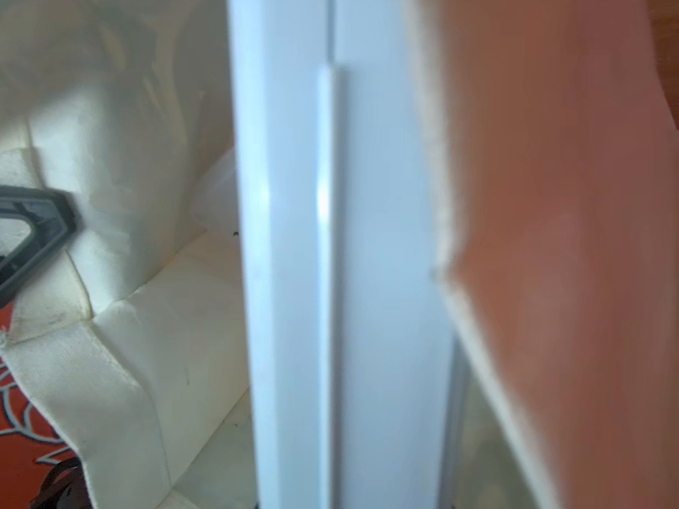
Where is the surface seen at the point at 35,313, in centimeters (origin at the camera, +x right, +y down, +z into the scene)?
(-13.0, 2.4, 16.3)

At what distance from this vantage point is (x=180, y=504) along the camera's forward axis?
7.20 inches

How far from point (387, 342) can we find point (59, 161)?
0.175m

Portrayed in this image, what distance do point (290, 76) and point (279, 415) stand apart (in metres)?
0.042

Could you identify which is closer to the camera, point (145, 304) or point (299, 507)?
point (299, 507)

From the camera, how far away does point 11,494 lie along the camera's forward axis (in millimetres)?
510

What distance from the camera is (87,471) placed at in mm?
151

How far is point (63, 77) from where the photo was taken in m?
0.156

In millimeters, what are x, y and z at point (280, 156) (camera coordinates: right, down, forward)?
(-7, -11, 47)

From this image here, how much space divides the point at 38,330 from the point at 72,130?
80 millimetres

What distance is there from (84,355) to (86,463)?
41 mm

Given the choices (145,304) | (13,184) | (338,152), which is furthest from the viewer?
(145,304)

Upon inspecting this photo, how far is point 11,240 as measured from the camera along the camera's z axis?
0.553 feet

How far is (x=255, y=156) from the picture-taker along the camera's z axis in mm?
47

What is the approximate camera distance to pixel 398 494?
0.054 meters

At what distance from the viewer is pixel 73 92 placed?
15.8 cm

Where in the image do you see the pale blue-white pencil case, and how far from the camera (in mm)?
(341, 291), 49 mm

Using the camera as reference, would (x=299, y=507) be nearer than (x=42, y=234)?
Yes
